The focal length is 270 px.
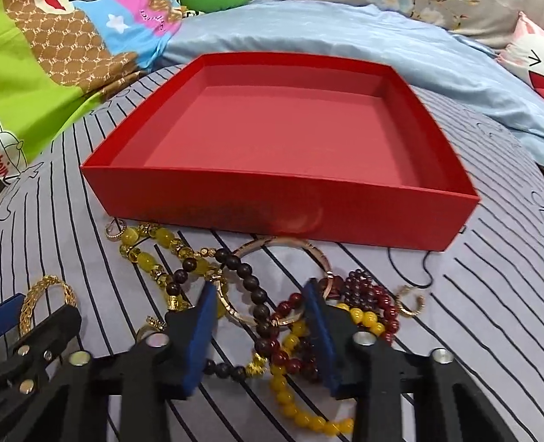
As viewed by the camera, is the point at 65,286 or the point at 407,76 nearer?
the point at 65,286

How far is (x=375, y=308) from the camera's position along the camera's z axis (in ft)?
0.40

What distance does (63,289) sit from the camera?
0.455ft

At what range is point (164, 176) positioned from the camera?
13.6 centimetres

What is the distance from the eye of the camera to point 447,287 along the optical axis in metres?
0.14

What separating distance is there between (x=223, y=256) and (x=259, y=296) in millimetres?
30

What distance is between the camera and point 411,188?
0.391 ft

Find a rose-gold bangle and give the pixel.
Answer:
(282, 243)

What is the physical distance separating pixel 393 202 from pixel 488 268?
0.10 meters

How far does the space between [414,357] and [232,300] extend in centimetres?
9.8

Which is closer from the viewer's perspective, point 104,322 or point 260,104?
point 104,322

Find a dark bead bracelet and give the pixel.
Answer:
(256,291)

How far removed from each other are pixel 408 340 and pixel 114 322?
0.16m

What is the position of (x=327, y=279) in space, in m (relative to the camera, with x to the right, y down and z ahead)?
(0.030, 0.031, 0.140)

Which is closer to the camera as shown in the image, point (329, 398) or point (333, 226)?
point (329, 398)

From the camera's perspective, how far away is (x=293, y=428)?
0.10 metres

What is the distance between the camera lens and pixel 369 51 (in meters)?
0.39

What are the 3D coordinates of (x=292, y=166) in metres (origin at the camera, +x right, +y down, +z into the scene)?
(0.016, -0.043, 0.208)

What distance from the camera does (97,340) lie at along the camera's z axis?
12.0cm
